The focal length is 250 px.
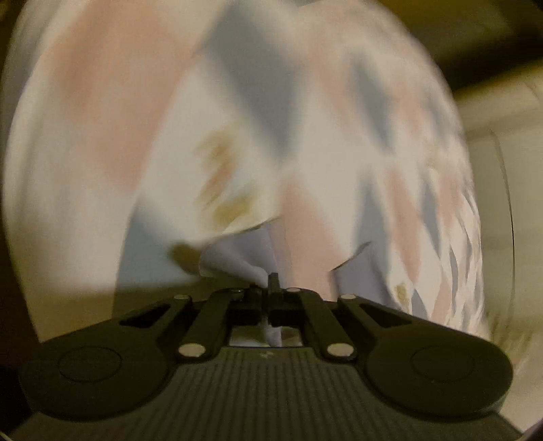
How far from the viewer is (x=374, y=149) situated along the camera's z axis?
350 millimetres

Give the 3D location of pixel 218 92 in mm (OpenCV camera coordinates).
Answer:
(-40, -104, 190)

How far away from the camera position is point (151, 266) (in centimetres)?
13.8

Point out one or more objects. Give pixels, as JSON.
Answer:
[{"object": "grey pants", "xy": [237, 261]}]

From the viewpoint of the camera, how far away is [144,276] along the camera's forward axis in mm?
135

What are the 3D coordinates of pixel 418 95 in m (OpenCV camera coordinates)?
(0.387, -0.309, 0.502)

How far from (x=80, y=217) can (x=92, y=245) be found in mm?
17

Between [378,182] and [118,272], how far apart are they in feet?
1.118

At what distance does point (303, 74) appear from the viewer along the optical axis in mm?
267

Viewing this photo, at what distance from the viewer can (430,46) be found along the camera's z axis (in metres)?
2.032

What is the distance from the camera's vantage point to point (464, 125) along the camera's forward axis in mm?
1417

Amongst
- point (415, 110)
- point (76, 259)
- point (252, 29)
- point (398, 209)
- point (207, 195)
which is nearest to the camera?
point (76, 259)

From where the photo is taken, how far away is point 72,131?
113mm

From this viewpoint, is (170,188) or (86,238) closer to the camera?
(86,238)

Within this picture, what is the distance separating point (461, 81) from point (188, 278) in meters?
3.490

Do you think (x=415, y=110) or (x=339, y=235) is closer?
(x=339, y=235)

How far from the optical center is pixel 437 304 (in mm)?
462

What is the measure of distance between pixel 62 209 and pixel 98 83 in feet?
0.286
